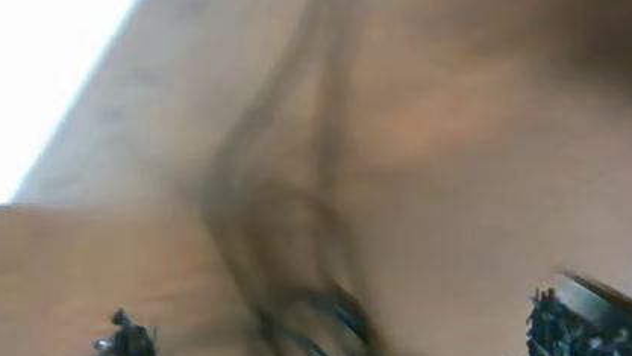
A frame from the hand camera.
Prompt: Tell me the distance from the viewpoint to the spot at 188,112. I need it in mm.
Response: 467 millimetres

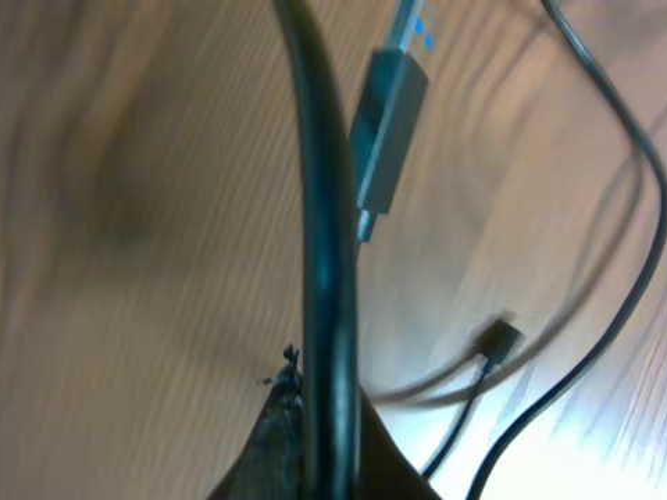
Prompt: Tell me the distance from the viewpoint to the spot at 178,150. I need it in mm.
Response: 211 millimetres

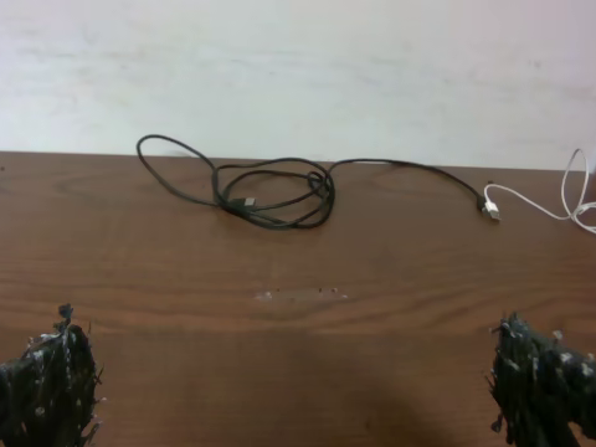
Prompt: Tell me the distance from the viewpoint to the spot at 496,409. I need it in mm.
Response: 278 millimetres

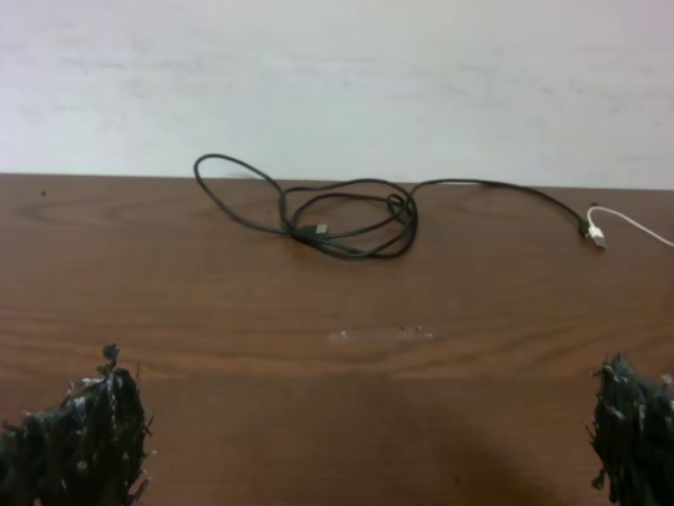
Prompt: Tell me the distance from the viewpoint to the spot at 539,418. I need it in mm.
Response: 293 millimetres

